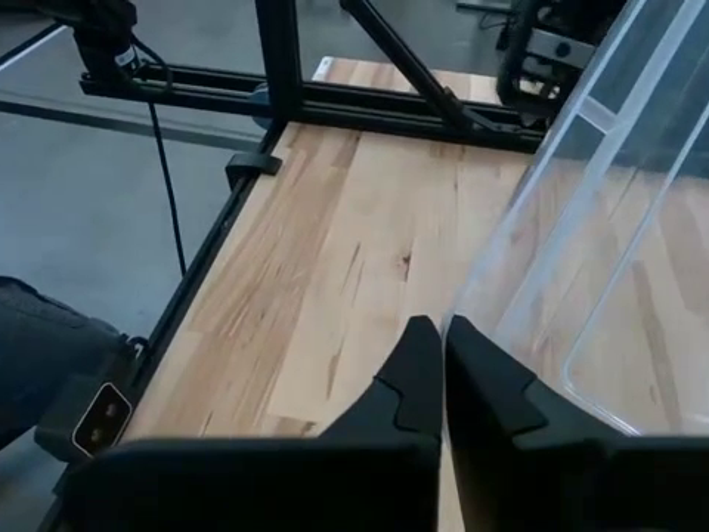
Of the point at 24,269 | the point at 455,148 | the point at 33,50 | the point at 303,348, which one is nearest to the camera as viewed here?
the point at 303,348

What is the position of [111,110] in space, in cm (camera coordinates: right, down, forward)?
(-109.2, -70.4, 223.3)

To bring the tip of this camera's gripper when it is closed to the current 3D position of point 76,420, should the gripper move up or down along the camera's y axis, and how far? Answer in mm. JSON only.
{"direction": "down", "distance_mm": 77}

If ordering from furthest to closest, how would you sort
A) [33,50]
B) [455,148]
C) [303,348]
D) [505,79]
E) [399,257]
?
[33,50] → [455,148] → [399,257] → [303,348] → [505,79]

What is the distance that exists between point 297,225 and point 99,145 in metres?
1.886

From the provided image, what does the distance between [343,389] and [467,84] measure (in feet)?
1.689

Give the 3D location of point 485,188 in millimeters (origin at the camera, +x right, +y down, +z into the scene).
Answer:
(153, -91, 550)

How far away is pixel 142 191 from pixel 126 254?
325mm

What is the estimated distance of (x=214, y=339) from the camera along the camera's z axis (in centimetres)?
42.0

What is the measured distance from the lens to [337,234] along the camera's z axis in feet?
1.647

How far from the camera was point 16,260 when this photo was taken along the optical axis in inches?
64.70

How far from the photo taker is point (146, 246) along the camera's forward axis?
167.3 cm

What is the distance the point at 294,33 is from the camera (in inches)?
22.17

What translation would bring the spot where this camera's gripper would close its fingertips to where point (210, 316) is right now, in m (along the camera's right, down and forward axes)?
(-0.146, 0.027, 0.328)

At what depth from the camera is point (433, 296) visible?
44.7cm

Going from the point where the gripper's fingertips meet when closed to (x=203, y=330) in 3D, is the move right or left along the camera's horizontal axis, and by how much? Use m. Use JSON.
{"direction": "left", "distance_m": 0.149}

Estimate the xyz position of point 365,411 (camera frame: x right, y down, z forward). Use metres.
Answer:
(0.002, 0.019, 0.064)

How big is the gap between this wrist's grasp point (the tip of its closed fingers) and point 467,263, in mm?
378

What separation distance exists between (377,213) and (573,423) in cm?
46.9

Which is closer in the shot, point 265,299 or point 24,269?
point 265,299

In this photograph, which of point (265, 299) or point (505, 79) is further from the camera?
point (265, 299)

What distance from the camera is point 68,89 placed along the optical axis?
7.668 ft

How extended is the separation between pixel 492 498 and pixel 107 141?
7.627ft

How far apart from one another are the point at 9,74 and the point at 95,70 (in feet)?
7.581

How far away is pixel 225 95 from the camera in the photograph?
654 millimetres

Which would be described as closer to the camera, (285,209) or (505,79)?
(505,79)

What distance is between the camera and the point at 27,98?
2289mm
